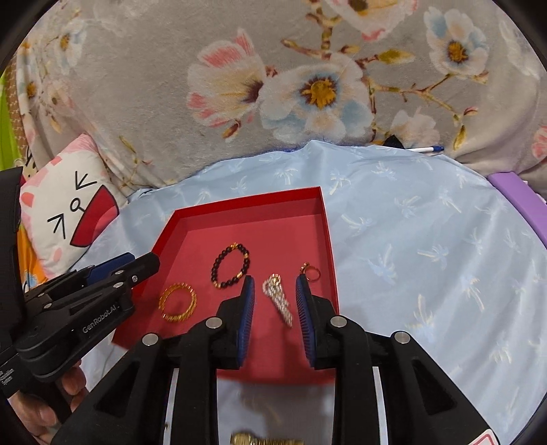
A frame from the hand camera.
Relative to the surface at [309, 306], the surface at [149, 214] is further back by 33.3 centimeters.
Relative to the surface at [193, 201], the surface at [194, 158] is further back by 6.3 centimeters.
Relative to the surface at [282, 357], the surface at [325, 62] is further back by 9.1 centimeters.
